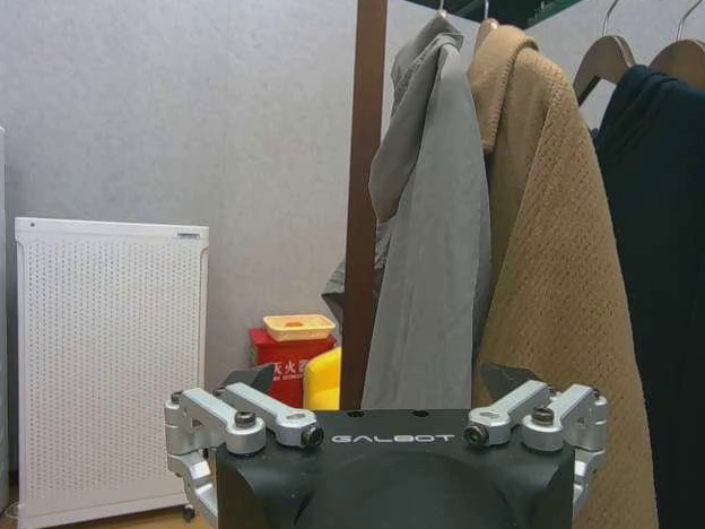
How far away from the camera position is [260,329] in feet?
6.62

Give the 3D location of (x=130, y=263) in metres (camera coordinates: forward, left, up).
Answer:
(1.470, 0.735, 0.002)

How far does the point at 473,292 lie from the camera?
347 mm

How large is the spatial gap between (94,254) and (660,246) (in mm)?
1510

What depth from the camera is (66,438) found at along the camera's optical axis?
146.4 centimetres

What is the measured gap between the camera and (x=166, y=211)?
72.40 inches

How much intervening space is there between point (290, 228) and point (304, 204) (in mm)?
132

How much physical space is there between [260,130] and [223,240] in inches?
19.97

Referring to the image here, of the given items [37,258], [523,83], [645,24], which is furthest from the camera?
[645,24]

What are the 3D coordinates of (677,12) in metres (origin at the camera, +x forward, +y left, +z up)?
(1.642, -1.206, 0.934)

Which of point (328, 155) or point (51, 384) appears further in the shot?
point (328, 155)

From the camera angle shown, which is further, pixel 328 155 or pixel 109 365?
pixel 328 155

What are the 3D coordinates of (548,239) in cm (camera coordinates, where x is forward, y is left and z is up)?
(37.4, -16.6, 2.1)

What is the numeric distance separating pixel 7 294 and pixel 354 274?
1675 mm

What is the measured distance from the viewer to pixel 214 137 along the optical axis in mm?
1882

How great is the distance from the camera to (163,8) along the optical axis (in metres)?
1.75

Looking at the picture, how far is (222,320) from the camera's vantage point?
77.30 inches

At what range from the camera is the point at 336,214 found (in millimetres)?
2128

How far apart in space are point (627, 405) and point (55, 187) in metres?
1.94

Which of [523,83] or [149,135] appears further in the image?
[149,135]

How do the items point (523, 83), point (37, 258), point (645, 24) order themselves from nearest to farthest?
1. point (523, 83)
2. point (37, 258)
3. point (645, 24)

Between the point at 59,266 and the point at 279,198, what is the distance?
91.2 cm

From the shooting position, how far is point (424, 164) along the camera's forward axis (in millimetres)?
393
